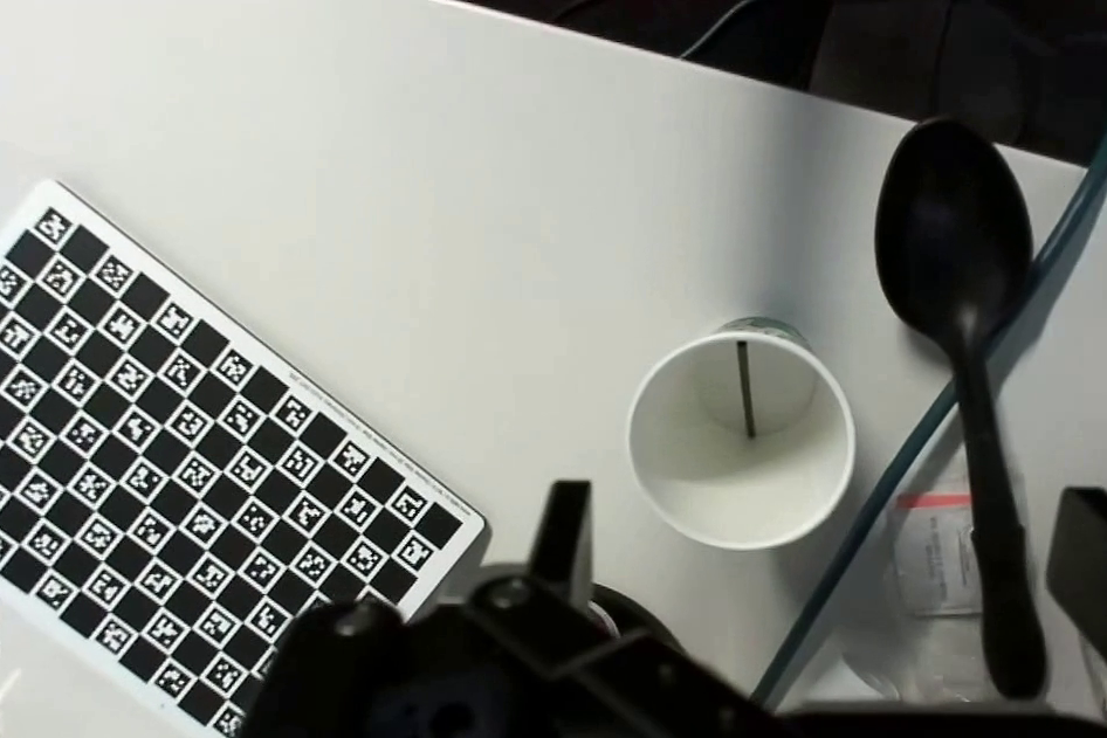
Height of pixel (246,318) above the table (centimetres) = 0.0
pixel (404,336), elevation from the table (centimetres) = 0.0
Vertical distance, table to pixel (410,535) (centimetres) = 1.5
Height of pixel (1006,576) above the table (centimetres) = 3.4
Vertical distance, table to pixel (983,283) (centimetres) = 3.4
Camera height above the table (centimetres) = 42.4
